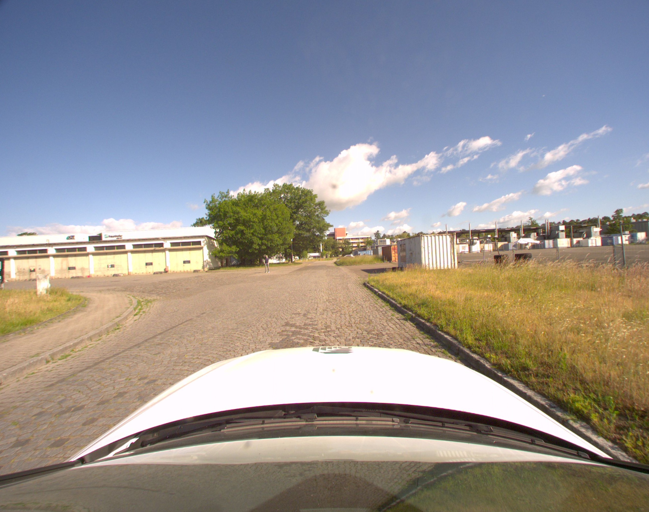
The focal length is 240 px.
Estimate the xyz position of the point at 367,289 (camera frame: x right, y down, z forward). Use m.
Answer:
(1.75, 1.53, 10.91)

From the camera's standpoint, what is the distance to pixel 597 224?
7424 cm

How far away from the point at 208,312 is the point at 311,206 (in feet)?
141

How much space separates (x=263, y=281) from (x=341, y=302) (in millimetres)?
9875

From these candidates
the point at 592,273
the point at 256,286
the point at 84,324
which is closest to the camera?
the point at 84,324

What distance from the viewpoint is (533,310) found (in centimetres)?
434

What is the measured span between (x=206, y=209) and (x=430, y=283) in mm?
40527

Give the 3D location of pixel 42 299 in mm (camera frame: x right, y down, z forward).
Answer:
(-11034, 1716, 9367)

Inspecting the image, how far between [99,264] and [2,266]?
27.8 meters

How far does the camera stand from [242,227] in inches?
1439

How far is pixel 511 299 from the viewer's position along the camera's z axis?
491 centimetres

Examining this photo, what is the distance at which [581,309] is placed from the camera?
417 centimetres

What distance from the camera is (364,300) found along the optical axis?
839 centimetres

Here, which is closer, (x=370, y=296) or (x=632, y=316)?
(x=632, y=316)

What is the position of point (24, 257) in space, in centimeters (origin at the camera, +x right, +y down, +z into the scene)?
(-4778, 47, 3816)

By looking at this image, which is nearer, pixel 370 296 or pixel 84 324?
pixel 84 324

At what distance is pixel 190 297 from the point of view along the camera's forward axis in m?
11.1

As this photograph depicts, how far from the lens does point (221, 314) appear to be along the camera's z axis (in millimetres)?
7041

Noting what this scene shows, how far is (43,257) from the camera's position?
1509 inches

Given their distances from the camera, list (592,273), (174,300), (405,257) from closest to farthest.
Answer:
1. (592,273)
2. (174,300)
3. (405,257)

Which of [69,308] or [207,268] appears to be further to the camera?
[207,268]

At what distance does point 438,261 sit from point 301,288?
1007cm

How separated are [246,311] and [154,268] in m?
40.2
